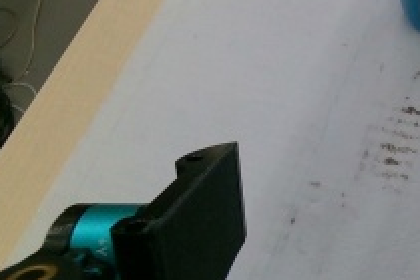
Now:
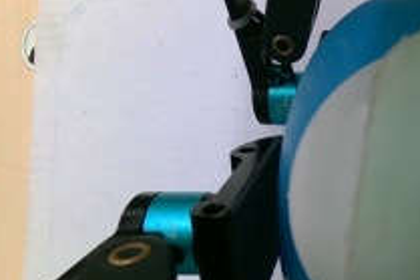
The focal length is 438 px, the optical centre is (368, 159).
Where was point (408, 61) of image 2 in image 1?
out of view
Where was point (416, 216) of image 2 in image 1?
out of view
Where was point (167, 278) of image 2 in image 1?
on the gripper
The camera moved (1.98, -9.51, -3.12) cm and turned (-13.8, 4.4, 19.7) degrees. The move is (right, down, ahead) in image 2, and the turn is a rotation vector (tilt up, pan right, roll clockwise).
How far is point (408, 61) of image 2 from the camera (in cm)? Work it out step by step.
In image 1: out of view, so can't triangulate
Depth ≈ 6.1 cm
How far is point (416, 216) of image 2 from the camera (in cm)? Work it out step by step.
In image 1: out of view, so can't triangulate
Depth ≈ 6.0 cm
